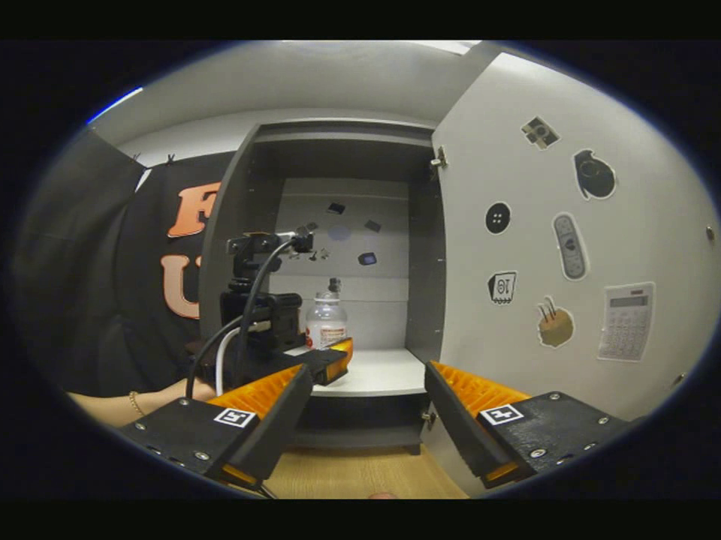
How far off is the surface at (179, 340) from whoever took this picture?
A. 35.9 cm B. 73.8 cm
B. 73.8 cm

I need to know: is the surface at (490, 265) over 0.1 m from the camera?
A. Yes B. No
A. Yes

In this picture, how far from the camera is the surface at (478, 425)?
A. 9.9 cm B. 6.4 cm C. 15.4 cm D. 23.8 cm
B. 6.4 cm

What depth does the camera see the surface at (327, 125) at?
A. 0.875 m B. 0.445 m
B. 0.445 m

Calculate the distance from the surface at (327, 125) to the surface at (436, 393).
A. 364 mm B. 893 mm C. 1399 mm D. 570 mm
D. 570 mm

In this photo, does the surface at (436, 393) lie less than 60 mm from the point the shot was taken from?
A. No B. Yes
A. No

